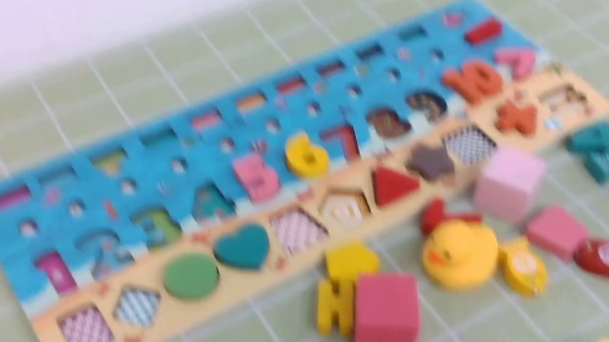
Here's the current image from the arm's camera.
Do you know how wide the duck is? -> 2 inches
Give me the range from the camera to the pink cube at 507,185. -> 20 inches
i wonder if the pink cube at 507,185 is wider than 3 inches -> no
